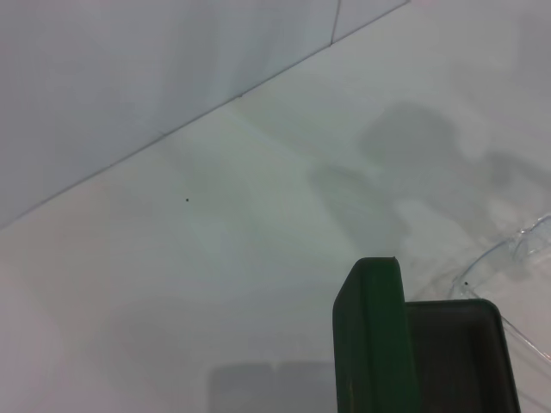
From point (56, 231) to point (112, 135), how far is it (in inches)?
3.39

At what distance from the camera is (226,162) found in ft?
1.511

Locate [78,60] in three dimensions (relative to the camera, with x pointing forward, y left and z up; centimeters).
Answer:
(34.8, 12.6, 9.8)

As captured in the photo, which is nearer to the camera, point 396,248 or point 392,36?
point 396,248

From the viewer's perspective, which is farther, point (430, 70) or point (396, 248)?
point (430, 70)

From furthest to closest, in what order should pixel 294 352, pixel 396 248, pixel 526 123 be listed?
pixel 526 123 → pixel 396 248 → pixel 294 352

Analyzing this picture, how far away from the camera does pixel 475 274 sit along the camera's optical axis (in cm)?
40.3

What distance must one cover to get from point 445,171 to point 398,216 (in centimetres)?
7.6

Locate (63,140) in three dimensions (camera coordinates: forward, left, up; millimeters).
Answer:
(384, 150, 49)

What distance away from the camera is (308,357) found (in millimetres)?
349

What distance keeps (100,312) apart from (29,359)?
5.0 cm

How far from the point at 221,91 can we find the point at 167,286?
201 millimetres

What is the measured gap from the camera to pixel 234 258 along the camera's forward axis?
39.6cm

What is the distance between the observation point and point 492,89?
0.563m

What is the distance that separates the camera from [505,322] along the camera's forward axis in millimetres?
379

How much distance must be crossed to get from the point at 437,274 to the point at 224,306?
0.537ft

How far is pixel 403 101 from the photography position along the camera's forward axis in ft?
1.766

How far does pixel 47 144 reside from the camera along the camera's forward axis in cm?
37.6

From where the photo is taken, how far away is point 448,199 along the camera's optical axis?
453 mm

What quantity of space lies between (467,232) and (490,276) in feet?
0.139

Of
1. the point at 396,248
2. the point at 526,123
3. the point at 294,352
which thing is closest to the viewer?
the point at 294,352

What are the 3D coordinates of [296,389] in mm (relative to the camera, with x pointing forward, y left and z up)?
(335, -17, -115)

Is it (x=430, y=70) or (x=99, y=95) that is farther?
(x=430, y=70)
